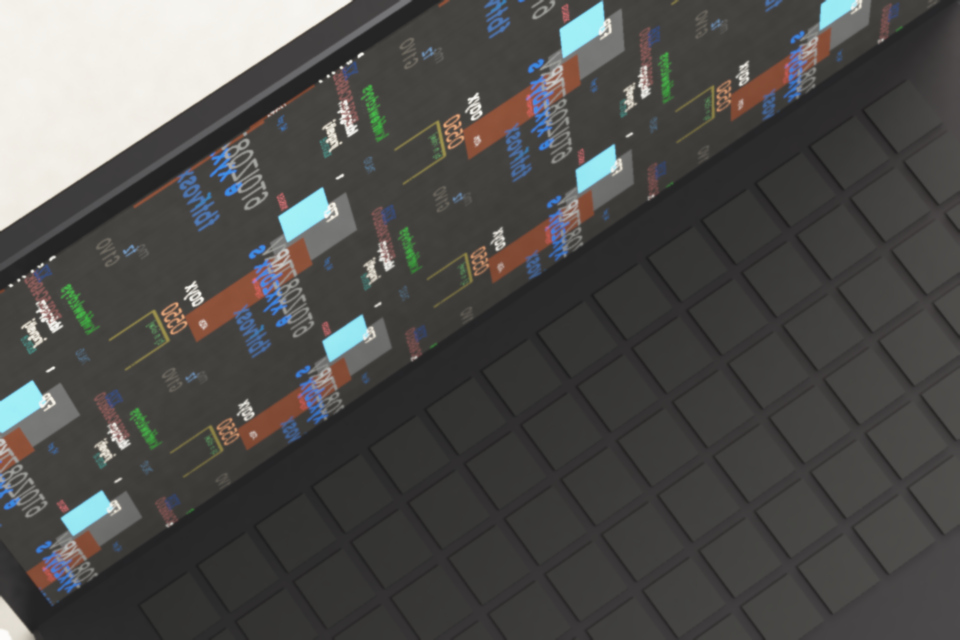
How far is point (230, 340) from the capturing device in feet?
2.367

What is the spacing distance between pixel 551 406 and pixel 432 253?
2.97 inches

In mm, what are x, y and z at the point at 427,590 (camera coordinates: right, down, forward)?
(-14, 74, 795)

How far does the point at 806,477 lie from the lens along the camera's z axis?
804 mm

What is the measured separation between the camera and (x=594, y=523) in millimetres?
800

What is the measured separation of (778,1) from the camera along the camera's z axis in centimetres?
76.2

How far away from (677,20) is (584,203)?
76mm

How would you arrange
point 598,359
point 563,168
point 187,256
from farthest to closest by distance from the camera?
point 598,359, point 563,168, point 187,256

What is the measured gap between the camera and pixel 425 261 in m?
0.756

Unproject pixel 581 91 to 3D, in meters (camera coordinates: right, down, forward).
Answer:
(0.025, -0.057, 0.731)

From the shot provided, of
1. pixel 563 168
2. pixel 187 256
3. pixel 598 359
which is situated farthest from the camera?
pixel 598 359

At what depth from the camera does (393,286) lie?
75.7 cm

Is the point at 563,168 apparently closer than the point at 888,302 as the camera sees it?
Yes

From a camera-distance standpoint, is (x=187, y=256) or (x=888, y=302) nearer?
(x=187, y=256)

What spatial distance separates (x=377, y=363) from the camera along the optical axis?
0.792 m

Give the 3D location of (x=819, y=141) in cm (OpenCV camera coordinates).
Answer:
(9.6, -5.1, 83.0)

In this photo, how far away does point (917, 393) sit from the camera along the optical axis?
810 millimetres

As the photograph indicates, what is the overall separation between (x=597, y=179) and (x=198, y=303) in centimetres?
13.8

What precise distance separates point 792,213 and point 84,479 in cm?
21.9

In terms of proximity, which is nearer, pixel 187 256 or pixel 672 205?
pixel 187 256

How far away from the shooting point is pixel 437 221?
2.430 ft

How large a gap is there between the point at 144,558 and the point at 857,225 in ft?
0.720

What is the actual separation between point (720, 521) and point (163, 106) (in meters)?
0.203
